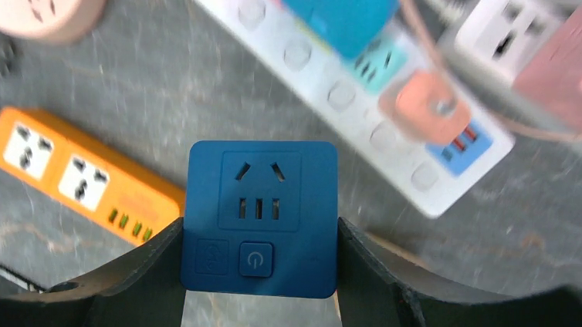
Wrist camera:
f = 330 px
How much farther forward along the tool axis is the white power strip seen at (x=297, y=57) than the fingertips in centimetres? 13.3
The white power strip seen at (x=297, y=57) sits on which side of the fingers, left or right? right
does the blue square plug adapter seen at (x=261, y=194) fall within 6 cm of gripper tips
(Y/N) Y
